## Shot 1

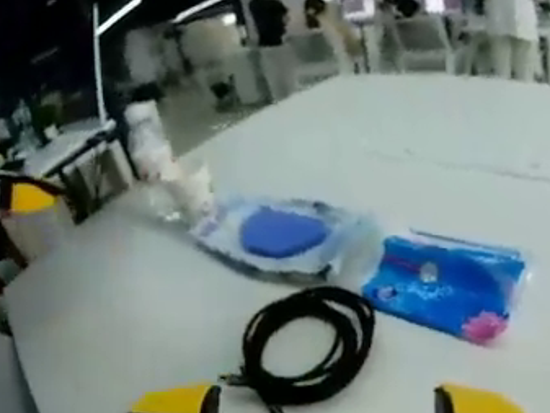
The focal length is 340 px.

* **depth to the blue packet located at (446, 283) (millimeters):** 261
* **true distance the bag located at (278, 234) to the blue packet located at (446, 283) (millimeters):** 190
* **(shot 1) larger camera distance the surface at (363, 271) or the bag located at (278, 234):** bag located at (278, 234)
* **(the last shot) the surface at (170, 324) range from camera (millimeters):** 321
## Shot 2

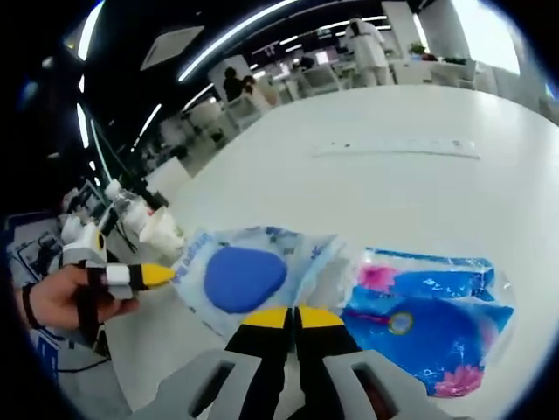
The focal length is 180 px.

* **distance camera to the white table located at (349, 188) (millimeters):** 221
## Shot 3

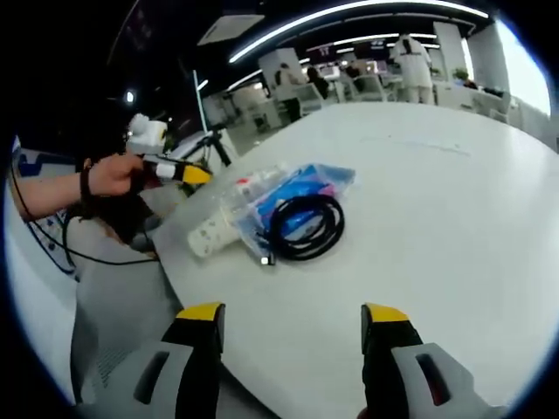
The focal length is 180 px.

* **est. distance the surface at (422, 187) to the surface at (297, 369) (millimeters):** 316
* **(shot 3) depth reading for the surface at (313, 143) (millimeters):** 537
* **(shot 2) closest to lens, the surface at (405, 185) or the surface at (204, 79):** surface at (405, 185)
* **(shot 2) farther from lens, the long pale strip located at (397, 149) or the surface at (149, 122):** surface at (149, 122)
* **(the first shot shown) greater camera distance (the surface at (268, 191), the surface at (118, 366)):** surface at (268, 191)
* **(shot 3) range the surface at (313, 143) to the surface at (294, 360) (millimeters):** 548
